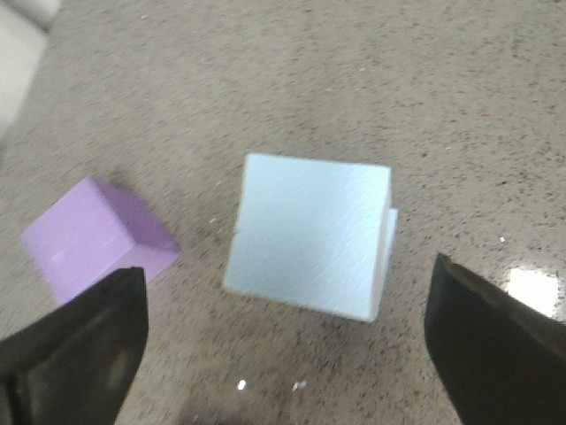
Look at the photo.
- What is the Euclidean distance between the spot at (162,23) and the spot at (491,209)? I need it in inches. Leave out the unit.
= 11.6
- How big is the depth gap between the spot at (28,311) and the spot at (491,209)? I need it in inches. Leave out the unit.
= 2.4
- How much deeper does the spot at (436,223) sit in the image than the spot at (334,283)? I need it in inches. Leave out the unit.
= 4.5
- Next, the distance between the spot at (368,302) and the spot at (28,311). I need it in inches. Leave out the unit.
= 11.3
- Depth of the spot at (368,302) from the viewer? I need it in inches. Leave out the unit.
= 6.3
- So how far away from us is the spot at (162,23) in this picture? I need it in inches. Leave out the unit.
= 14.5
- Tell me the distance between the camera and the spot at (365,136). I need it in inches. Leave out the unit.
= 11.9
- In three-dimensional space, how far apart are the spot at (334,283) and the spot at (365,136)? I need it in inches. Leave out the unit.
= 6.3
